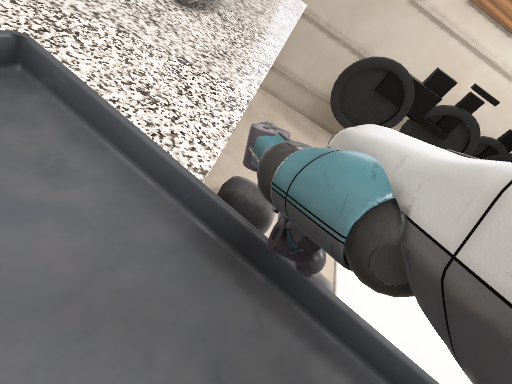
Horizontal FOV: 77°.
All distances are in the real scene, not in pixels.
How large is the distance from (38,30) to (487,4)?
8.582ft

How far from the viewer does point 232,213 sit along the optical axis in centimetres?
28.2

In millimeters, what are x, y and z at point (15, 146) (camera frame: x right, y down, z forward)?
(-196, -37, 262)

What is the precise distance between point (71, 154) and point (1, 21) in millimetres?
220

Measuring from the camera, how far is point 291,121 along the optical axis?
8.634 ft

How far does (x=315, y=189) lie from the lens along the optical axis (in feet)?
0.36

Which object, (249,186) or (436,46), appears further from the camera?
(436,46)

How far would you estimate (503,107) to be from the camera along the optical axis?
2.43 m

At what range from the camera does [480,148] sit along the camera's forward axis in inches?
94.53

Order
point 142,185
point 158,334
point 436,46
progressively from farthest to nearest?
point 436,46 → point 142,185 → point 158,334

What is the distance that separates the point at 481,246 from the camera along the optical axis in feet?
0.22

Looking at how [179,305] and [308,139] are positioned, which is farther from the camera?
[308,139]

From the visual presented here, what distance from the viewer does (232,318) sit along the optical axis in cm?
25.7

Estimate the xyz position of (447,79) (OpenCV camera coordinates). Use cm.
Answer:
(121.2, -71.2, 203.3)

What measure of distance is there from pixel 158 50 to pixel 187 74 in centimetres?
5.9

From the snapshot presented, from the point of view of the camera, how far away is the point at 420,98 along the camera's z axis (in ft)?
6.95

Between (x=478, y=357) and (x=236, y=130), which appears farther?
(x=236, y=130)

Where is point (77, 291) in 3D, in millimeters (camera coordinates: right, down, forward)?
(-120, 67, 216)

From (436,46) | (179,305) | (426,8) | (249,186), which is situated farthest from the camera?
(436,46)

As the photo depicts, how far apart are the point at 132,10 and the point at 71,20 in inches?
5.24

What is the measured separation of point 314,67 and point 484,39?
1153 mm

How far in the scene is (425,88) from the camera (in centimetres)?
207.4

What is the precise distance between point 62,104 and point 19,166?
8.9 cm
